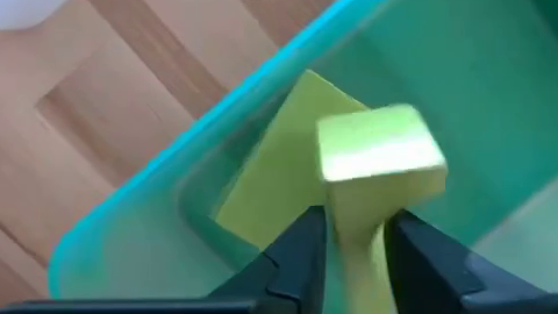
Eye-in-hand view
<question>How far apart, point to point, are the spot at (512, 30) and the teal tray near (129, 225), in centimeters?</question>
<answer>17.9</answer>
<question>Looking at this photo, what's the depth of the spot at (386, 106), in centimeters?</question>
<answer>15.3</answer>
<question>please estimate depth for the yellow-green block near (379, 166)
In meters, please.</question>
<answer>0.090</answer>
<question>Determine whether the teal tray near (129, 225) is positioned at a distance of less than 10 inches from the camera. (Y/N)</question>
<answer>Y</answer>
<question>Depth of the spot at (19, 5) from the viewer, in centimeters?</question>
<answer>13.0</answer>
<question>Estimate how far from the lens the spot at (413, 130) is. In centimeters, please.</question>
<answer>10.2</answer>
